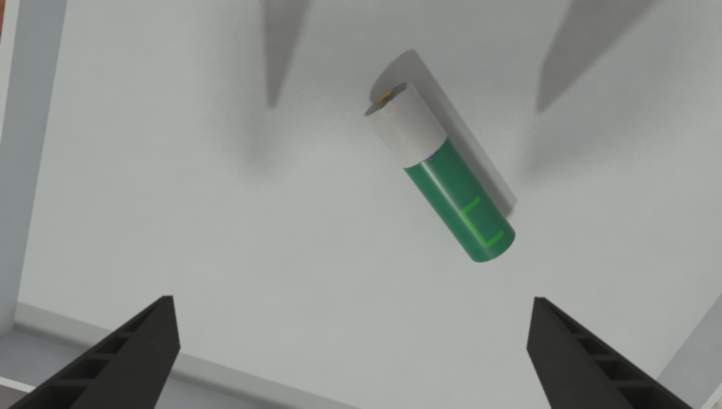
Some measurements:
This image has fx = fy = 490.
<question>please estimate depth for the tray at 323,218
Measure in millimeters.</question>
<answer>Roughly 183 mm from the viewpoint.</answer>
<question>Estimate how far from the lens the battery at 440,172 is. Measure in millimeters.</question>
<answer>Roughly 157 mm.</answer>
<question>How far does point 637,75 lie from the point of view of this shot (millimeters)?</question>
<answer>Somewhere near 164 mm.</answer>
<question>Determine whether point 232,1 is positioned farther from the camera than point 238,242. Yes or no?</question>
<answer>No.</answer>
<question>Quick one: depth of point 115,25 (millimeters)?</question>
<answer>Its depth is about 159 mm.</answer>
